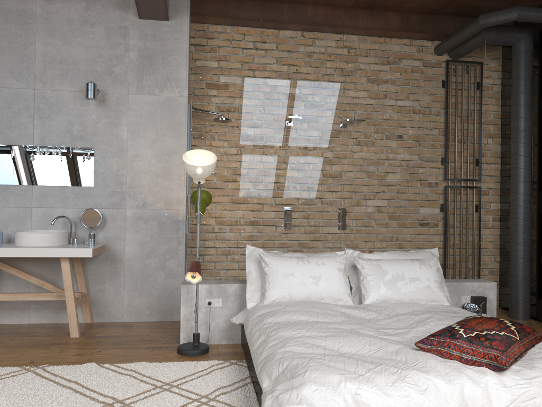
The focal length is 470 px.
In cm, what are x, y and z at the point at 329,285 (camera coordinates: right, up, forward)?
(45, -63, 360)

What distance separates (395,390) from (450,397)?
0.81ft

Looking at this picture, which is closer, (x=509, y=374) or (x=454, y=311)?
(x=509, y=374)

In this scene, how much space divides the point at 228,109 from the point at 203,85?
0.97ft

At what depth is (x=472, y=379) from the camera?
212cm

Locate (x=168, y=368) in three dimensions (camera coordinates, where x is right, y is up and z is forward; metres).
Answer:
(-0.71, -1.14, 3.26)

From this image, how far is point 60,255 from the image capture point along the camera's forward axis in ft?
13.0

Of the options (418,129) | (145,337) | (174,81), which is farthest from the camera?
(174,81)

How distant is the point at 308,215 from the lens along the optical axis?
4227mm

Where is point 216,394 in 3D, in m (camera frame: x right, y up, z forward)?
(-0.32, -1.13, 2.80)

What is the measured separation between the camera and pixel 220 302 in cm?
389

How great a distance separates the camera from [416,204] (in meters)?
4.38

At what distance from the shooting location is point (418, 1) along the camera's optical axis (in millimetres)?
4401

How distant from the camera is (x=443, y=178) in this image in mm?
4421

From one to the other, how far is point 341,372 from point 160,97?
11.3ft

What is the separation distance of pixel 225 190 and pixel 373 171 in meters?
1.37

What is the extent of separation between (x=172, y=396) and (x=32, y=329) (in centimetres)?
217

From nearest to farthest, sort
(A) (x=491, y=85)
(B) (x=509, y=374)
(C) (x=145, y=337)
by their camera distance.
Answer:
(B) (x=509, y=374) < (C) (x=145, y=337) < (A) (x=491, y=85)

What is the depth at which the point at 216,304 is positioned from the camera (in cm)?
389

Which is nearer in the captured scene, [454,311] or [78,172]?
[454,311]

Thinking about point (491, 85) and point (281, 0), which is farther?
point (491, 85)

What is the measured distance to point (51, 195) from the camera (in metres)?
4.50

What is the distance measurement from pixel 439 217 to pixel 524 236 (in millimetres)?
1232
